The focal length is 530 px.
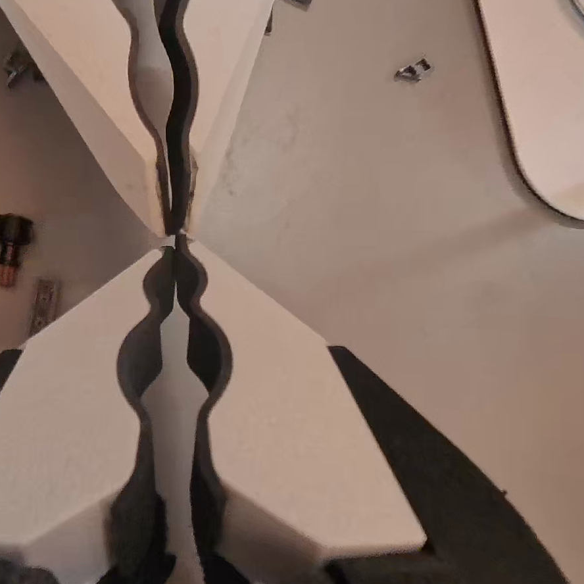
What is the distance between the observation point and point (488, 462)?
8.04 inches

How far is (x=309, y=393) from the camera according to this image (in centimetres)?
8.8

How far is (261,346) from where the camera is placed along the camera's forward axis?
0.096 metres

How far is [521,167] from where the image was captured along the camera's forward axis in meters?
0.241

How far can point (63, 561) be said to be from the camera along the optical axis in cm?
6.1

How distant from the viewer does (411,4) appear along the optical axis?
248 mm

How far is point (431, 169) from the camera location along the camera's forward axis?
229 millimetres
